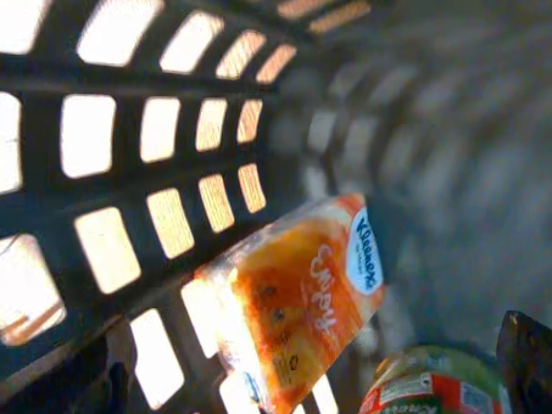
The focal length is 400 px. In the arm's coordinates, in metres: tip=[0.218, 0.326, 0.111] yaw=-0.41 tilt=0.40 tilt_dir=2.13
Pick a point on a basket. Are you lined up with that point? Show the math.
Basket: at (172, 134)
Where the gripper would land: (378, 237)
Gap right in the picture ≈ -0.055 m
Gap up in the picture ≈ 0.045 m
Picture right, in the arm's axes = (cos(yaw), sin(yaw)) = (cos(-0.41), sin(-0.41)) = (0.917, -0.399)
Picture up, in the arm's axes = (-sin(yaw), cos(yaw)) = (0.399, 0.917)
Move = gap right · picture right + gap up · picture up = -0.055 · (0.917, -0.399) + 0.045 · (0.399, 0.917) = (-0.032, 0.063) m
Goal = tip + move = (0.218, 0.326) + (-0.032, 0.063) = (0.186, 0.389) m
Distance to move = √((-0.032)² + 0.063²) = 0.071 m
Lined up (within 0.02 m)? 0.071 ≥ 0.02, so no
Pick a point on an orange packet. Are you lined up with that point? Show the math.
Orange packet: at (299, 298)
Where the gripper would land: (378, 237)
Gap right in the picture ≈ -0.016 m
Gap up in the picture ≈ -0.007 m
Picture right, in the arm's axes = (cos(yaw), sin(yaw)) = (cos(-0.41), sin(-0.41)) = (0.917, -0.399)
Picture up, in the arm's axes = (-sin(yaw), cos(yaw)) = (0.399, 0.917)
Move = gap right · picture right + gap up · picture up = -0.016 · (0.917, -0.399) + (-0.007) · (0.399, 0.917) = (-0.017, 0.000) m
Goal = tip + move = (0.218, 0.326) + (-0.017, 0.000) = (0.201, 0.326) m
Distance to move = √((-0.017)² + 0.000²) = 0.017 m
Lined up (within 0.02 m)? 0.017 < 0.02, so yes
